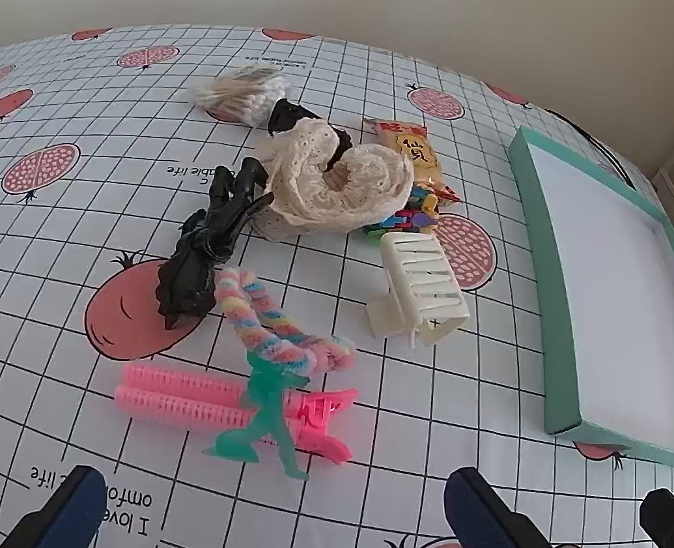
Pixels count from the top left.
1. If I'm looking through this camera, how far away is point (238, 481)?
15.6 cm
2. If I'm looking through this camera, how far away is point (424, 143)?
29.5 cm
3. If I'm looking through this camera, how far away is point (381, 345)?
21.2 cm
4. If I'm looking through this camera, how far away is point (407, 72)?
43.7 cm
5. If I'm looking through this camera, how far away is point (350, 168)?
22.6 cm
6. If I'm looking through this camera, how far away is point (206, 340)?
19.4 cm
